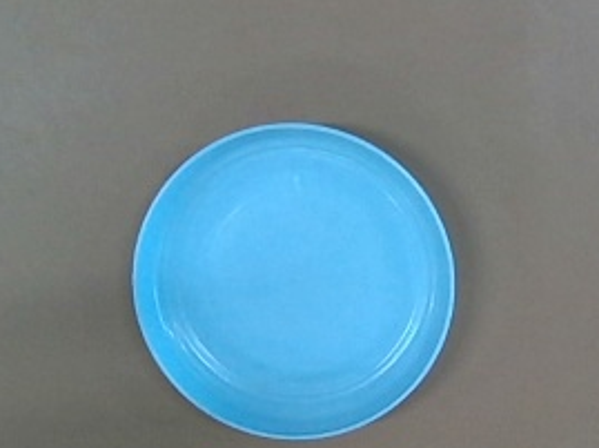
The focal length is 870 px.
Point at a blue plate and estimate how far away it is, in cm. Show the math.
Pixel: (292, 284)
Opposite edges: (132, 281), (455, 281)
Span in the image = 455 − 132 = 323 px
True span ≈ 19.8 cm
Distance from the camera = focal length × true span / span in the image = 870 × 19.8 / 323 = 53.3 cm
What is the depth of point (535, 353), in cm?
55.9
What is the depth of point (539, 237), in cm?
55.0
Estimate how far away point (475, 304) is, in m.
0.555
